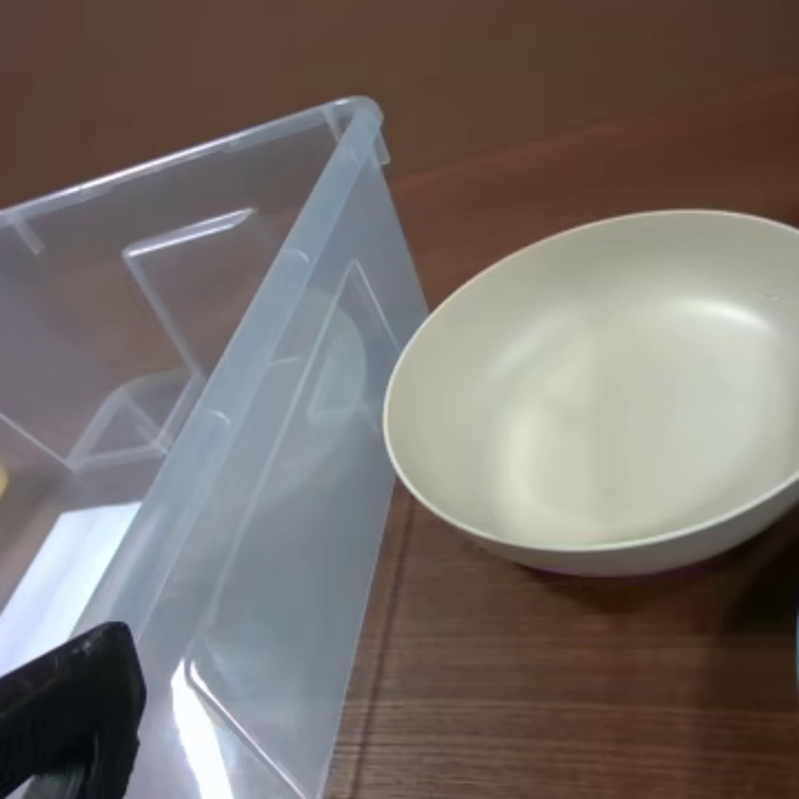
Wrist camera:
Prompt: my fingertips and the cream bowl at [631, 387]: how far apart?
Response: 25.8 cm

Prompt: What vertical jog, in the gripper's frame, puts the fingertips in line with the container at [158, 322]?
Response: Down: 7.1 cm

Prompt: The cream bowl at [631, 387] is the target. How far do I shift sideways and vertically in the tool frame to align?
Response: Right: 5.9 cm, down: 6.7 cm

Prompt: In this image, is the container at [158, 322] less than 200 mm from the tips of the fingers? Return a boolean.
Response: False

